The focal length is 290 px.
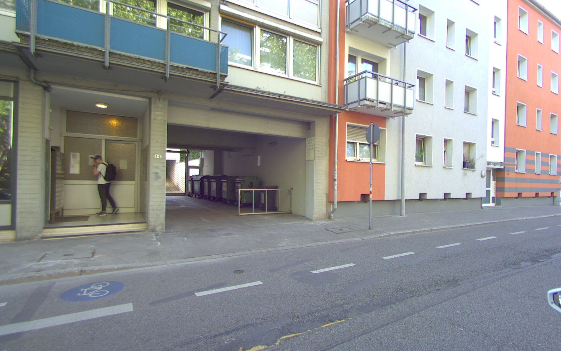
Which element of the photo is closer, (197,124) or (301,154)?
(197,124)

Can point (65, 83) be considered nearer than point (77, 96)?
Yes

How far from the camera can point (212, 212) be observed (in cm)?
1056

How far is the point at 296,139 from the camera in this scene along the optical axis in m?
11.2

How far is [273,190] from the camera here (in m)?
12.3

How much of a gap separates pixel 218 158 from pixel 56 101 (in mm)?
11436

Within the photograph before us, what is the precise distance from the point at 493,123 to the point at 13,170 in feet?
68.6

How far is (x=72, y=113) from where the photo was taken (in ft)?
28.3

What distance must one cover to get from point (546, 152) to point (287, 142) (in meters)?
20.5

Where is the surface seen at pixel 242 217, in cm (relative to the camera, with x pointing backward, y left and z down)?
(-958, 134, 127)

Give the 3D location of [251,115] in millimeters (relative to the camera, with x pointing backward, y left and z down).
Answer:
(-9405, 1023, -1961)

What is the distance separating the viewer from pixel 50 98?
25.7ft

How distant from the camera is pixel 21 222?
6.15 m

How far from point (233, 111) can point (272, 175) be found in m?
4.39

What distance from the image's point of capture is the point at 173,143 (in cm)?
1498

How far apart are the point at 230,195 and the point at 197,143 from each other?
9.64 feet

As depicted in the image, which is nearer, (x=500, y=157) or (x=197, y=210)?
(x=197, y=210)

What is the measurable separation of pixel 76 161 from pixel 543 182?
87.3 feet

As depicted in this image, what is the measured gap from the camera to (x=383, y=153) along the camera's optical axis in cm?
1165

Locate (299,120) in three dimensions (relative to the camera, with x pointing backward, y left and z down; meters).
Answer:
(-10.46, -0.61, -2.01)

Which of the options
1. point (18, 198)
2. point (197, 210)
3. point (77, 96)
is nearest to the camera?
point (18, 198)

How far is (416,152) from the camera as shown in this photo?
1366cm

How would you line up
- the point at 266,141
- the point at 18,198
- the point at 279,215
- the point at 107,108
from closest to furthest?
the point at 18,198
the point at 107,108
the point at 279,215
the point at 266,141
